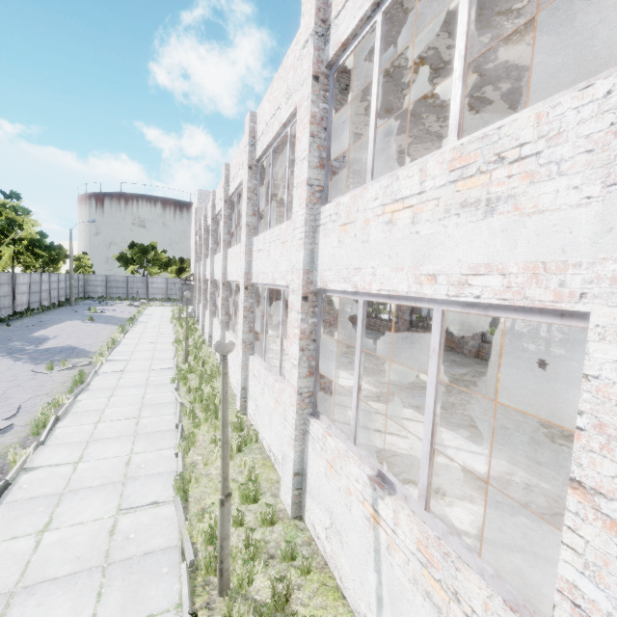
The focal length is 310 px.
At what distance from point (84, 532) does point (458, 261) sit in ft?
22.1

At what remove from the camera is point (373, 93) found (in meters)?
3.89

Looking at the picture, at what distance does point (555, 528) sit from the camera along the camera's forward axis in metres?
3.96

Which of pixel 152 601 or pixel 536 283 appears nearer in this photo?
pixel 536 283

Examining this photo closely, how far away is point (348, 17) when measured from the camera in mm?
4250

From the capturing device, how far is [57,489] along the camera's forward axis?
5918 millimetres

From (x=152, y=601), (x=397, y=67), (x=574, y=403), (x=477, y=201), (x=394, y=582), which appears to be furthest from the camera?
(x=574, y=403)

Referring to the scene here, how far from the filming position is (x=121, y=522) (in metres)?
5.21

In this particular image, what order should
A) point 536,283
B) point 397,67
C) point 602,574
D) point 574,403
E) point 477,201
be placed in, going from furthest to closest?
point 574,403, point 397,67, point 477,201, point 536,283, point 602,574

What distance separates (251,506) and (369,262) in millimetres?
5007

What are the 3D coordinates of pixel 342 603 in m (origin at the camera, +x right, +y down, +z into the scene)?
(0.45, 3.89, 4.06)

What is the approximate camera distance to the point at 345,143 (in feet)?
17.1

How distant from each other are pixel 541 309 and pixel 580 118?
1.17m

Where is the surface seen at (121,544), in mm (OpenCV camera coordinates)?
(-2896, 3659, 4789)

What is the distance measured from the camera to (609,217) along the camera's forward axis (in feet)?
5.04

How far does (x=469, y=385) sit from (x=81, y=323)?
2766 cm

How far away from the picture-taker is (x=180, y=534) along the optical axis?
16.4 feet

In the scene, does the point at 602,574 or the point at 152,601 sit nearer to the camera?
the point at 602,574

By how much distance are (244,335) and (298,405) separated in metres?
4.52

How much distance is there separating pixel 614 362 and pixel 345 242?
3144 mm

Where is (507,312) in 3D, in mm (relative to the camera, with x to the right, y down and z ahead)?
(1494, 33, 2314)

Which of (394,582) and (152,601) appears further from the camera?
(152,601)

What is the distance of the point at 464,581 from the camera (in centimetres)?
249
